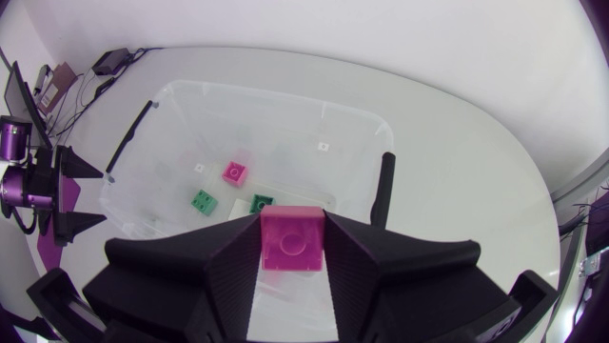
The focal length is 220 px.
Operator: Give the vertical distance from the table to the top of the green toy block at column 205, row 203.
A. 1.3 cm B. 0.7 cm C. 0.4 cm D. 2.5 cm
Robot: D
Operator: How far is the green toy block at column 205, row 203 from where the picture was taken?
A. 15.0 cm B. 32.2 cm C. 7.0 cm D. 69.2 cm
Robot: B
